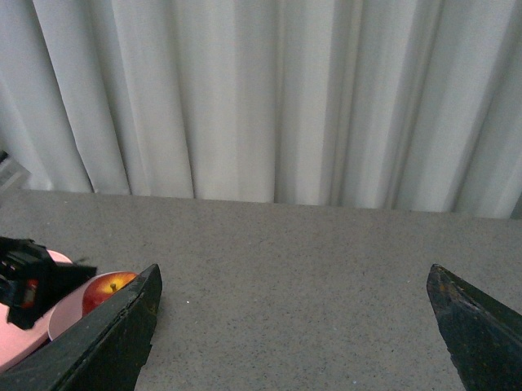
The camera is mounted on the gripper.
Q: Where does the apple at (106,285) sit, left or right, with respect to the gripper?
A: left
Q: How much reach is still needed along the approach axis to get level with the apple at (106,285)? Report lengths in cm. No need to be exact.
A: 21
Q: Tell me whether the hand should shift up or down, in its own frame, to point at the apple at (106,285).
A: down
